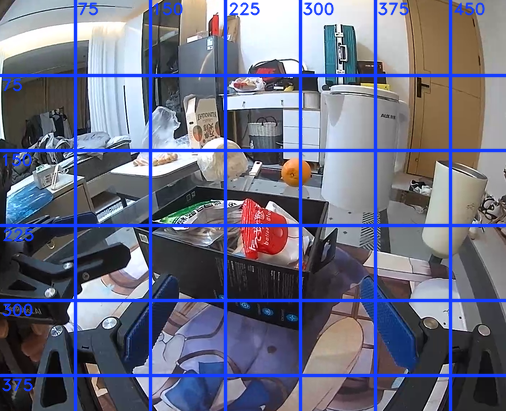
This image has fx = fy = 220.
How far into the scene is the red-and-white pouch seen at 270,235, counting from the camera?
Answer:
179 mm
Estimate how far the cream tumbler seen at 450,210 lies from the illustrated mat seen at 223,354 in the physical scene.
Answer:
306 mm
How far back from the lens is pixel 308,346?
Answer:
153 mm
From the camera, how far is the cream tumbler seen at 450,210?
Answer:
198 mm
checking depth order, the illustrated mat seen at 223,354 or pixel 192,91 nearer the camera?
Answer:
the illustrated mat seen at 223,354
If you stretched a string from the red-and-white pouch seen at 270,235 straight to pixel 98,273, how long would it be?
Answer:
134 mm
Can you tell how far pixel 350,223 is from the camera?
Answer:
334 mm
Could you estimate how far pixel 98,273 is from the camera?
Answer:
112 mm
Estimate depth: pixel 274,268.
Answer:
148 mm
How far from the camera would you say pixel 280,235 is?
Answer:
185 mm
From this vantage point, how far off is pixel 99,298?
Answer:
200 mm
